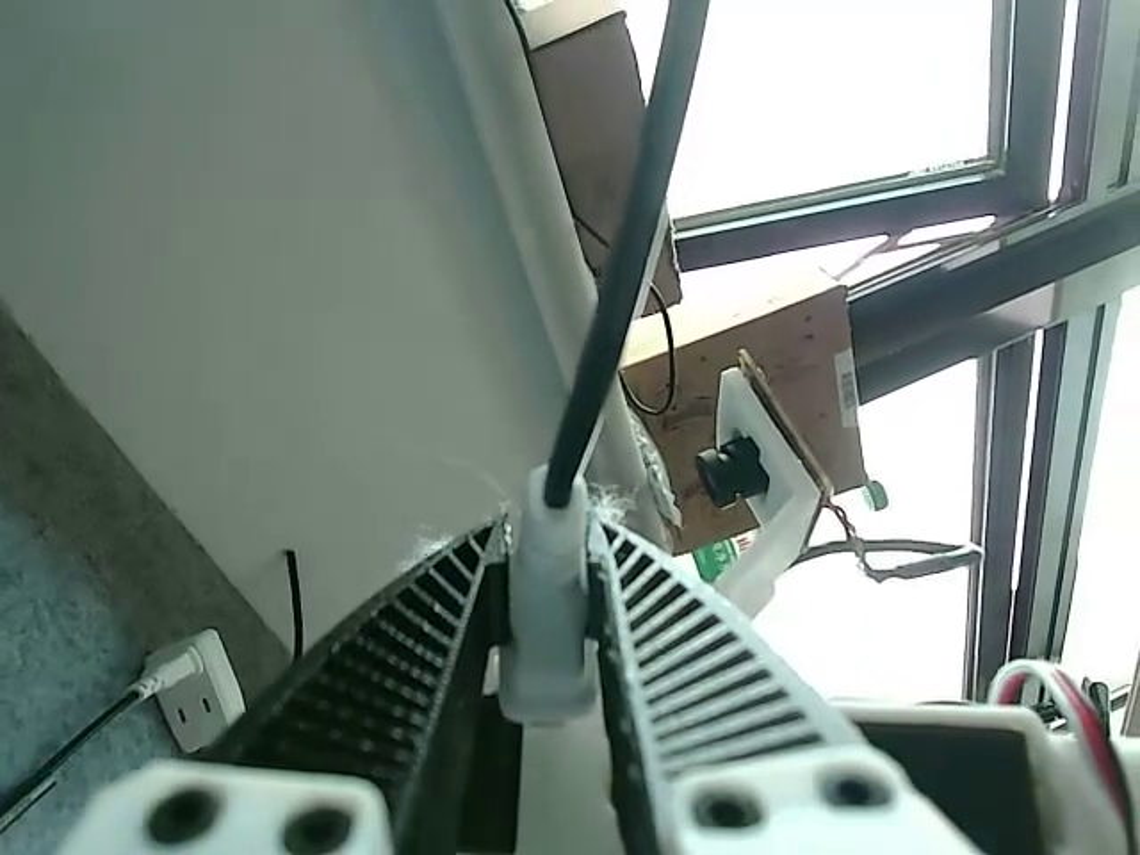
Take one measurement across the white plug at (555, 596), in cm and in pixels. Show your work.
True span ≈ 1.1 cm
Edges: (509, 594), (586, 598)
Apparent span = √((586 − 509)² + (598 − 594)²) = 77 px
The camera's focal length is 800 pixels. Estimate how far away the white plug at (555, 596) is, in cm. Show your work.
Depth = focal length × true span / apparent span = 800 × 1.1 / 77 = 11.4 cm
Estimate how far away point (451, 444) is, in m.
0.515
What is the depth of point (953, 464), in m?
1.157
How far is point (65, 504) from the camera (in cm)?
37.0
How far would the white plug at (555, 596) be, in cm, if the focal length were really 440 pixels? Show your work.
Depth = focal length × true span / apparent span = 440 × 1.1 / 77 = 6.3 cm
